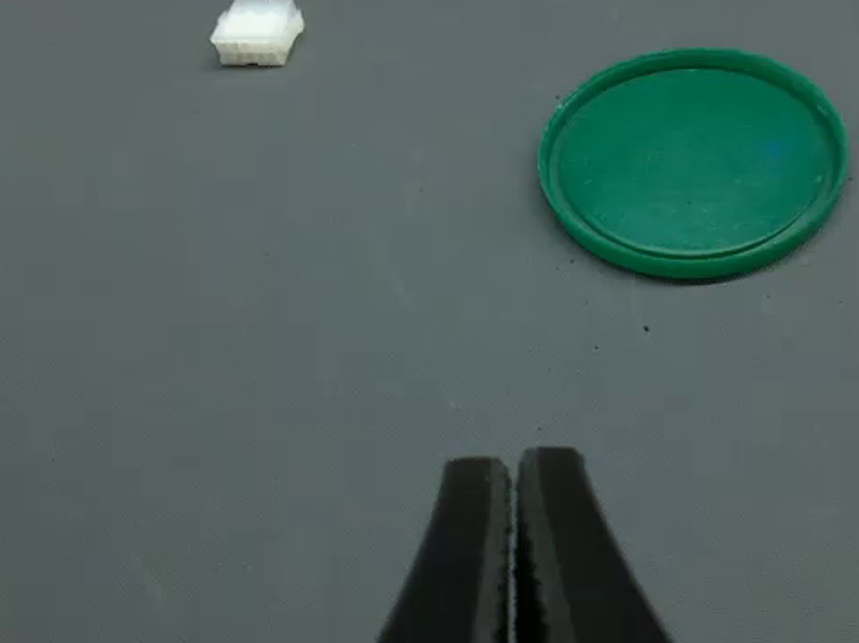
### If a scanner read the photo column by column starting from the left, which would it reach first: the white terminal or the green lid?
the white terminal

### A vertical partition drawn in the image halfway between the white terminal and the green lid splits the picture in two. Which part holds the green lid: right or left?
right

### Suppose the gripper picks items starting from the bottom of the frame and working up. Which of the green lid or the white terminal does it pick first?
the green lid

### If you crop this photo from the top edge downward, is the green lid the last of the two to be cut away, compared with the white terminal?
yes

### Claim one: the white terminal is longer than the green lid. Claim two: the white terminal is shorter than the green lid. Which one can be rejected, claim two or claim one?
claim one

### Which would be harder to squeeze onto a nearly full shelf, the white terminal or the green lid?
the green lid

